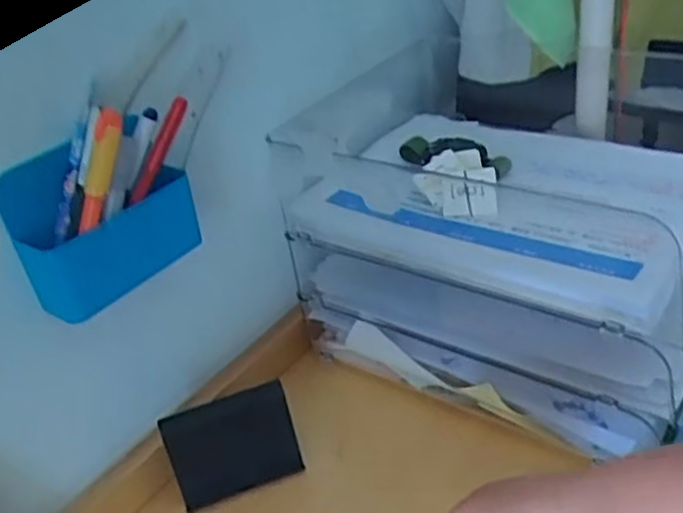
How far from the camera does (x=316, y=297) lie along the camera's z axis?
2.109ft

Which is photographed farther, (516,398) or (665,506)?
(516,398)

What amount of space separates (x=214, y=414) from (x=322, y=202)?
0.635 feet

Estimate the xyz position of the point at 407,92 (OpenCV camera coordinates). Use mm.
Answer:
(78, -195, 866)

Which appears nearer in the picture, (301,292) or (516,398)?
(516,398)

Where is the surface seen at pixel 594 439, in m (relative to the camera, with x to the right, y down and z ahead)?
(0.188, 0.136, 0.544)

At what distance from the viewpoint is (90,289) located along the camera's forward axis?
47.7 centimetres

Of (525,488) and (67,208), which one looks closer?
(525,488)

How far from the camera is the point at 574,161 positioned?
619mm

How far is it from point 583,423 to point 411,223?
0.650 feet

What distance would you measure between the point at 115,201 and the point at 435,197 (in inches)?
9.86

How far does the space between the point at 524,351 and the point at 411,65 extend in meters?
0.385

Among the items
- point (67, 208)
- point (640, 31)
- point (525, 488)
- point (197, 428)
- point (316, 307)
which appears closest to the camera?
point (525, 488)

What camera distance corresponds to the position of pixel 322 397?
2.116 feet

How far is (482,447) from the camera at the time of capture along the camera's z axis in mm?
588

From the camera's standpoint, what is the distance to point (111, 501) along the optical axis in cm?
56.0

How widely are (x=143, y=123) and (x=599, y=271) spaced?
321 millimetres

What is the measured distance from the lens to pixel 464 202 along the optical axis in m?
0.576

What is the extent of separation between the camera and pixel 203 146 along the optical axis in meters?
0.630

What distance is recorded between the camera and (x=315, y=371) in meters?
0.663

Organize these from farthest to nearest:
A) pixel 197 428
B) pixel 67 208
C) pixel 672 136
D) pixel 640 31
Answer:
pixel 672 136 → pixel 640 31 → pixel 197 428 → pixel 67 208

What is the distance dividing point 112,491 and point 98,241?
0.705ft

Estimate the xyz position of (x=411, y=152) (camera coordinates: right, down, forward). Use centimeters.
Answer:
(6.3, -9.4, 65.6)
